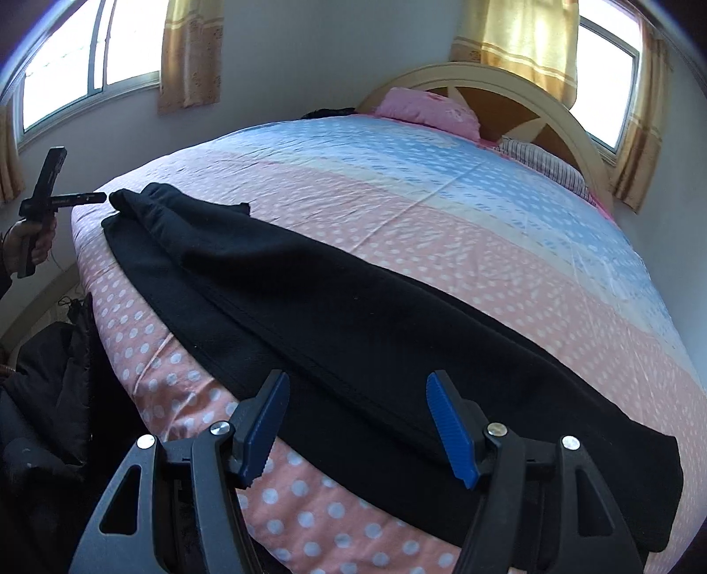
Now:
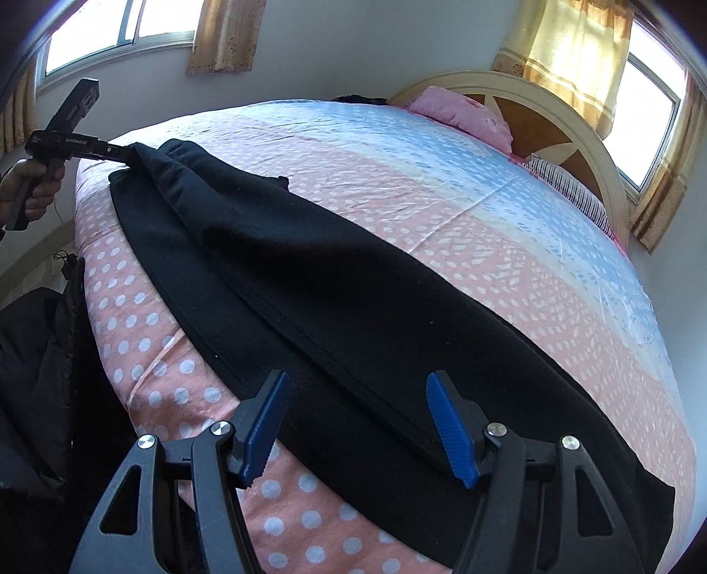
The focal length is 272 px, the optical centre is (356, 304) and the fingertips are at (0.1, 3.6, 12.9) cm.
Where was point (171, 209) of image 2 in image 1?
[156, 243]
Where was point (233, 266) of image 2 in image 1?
[206, 280]
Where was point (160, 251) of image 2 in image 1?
[150, 278]
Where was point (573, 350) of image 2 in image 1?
[529, 311]
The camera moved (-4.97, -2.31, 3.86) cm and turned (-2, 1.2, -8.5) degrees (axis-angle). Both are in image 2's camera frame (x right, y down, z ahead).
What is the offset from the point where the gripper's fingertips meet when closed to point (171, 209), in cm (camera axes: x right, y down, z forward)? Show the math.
Same point in image 1: (156, 243)
Lens distortion: too large to triangulate
Estimated depth ≈ 21.6 cm
Right of the camera ≈ -18.8 cm
Down from the camera ≈ -9.6 cm
From the fingertips = (right, down, depth) - fingertips = (-18.8, -9.6, 21.6) - (0.1, 3.6, 12.9) = (-18.9, -13.2, 8.7) cm
If I closed now, would that point be between the fingertips? no
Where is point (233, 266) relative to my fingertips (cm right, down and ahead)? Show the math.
Same point in image 1: (206, 280)
Lens distortion: too large to triangulate
Estimated depth ≈ 18.2 cm
Right of the camera ≈ -8.9 cm
Down from the camera ≈ -2.8 cm
From the fingertips = (right, down, depth) - fingertips = (-8.9, -2.8, 18.2) - (0.1, 3.6, 12.9) = (-9.0, -6.4, 5.3) cm
If I closed now, would that point be between the fingertips? no
